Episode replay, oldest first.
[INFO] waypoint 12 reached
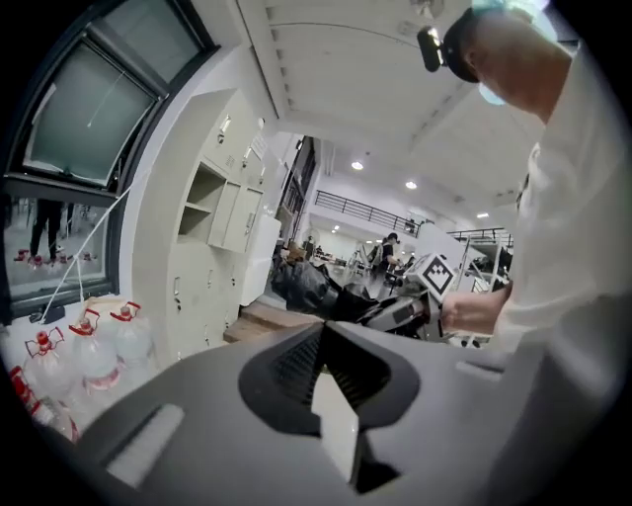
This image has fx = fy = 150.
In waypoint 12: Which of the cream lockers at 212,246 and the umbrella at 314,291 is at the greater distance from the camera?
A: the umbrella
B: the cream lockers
B
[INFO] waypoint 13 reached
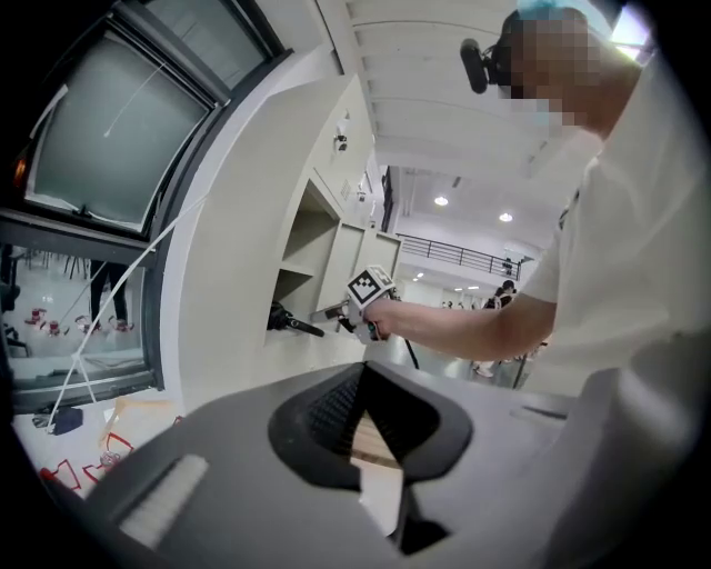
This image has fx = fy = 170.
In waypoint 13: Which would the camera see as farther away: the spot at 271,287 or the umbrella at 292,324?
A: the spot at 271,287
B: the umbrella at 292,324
B
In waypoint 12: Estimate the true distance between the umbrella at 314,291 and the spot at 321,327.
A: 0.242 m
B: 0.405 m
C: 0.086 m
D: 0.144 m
D
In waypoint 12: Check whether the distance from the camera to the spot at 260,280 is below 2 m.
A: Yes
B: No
A
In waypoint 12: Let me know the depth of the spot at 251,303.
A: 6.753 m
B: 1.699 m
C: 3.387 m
B
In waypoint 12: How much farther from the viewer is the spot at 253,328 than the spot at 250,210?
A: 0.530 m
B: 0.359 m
A
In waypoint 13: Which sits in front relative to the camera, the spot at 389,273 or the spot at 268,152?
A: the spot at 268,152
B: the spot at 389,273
A
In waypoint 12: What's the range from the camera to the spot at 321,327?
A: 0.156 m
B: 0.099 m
B
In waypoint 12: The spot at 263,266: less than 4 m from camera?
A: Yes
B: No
A
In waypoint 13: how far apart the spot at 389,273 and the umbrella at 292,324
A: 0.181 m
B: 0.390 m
B
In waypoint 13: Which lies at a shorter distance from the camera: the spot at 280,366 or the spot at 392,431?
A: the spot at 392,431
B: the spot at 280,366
A
